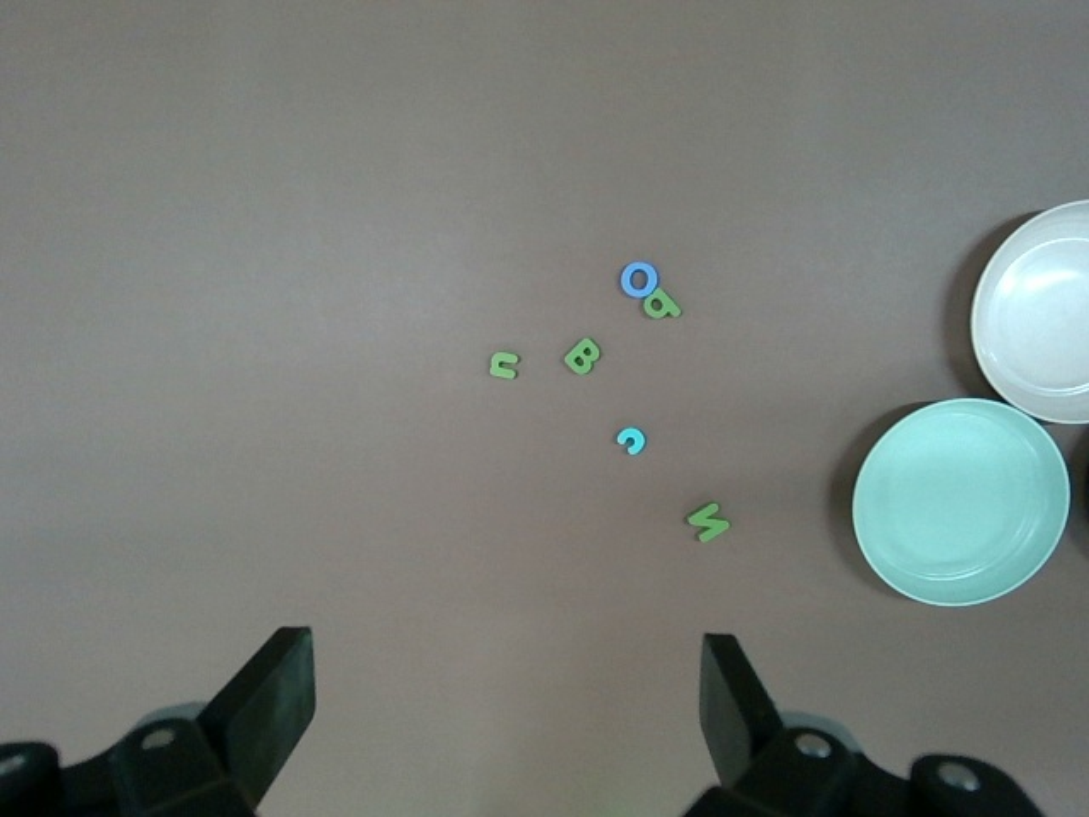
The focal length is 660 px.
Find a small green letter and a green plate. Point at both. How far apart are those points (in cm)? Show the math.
Small green letter: at (581, 358), depth ≈ 62.3 cm
Green plate: at (962, 489), depth ≈ 62.7 cm
Offset across the image ≈ 38.7 cm
Depth offset = 62.7 − 62.3 = 0.4 cm
Total distance = √(offset across the image² + depth offset²) = √(38.7² + 0.4²) = 38.7 cm
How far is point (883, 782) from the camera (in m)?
0.10
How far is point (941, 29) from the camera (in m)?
0.58
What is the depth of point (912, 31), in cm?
58.3
